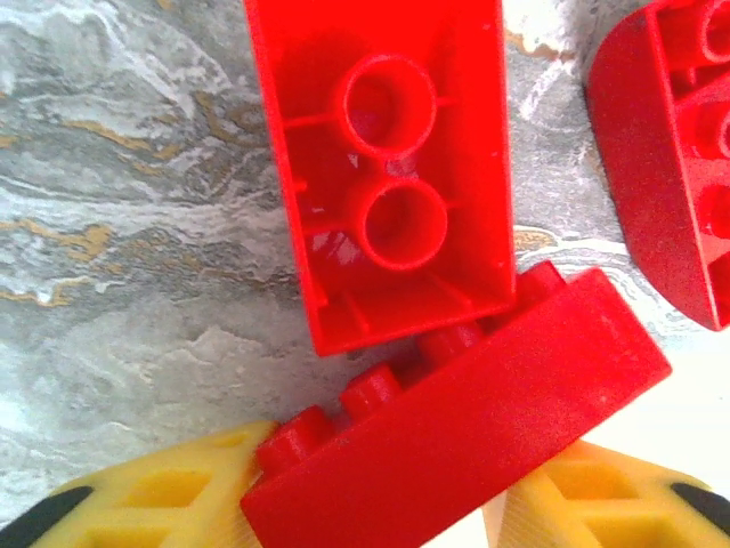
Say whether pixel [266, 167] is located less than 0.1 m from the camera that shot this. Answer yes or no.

Yes.

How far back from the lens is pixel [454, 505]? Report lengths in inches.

2.6 in or so.

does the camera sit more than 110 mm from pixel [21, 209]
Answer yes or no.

No.

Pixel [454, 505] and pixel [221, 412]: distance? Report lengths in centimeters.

Approximately 4.8 cm.

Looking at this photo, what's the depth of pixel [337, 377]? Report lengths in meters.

It's roughly 0.092 m from the lens.

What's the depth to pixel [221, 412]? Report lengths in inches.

That's 3.5 in.

